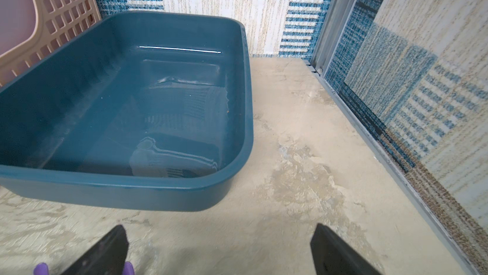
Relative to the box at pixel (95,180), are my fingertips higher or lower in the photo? lower
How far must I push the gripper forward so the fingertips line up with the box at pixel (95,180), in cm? 4.2 cm
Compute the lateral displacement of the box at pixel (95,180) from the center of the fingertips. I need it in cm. 8.6 cm left
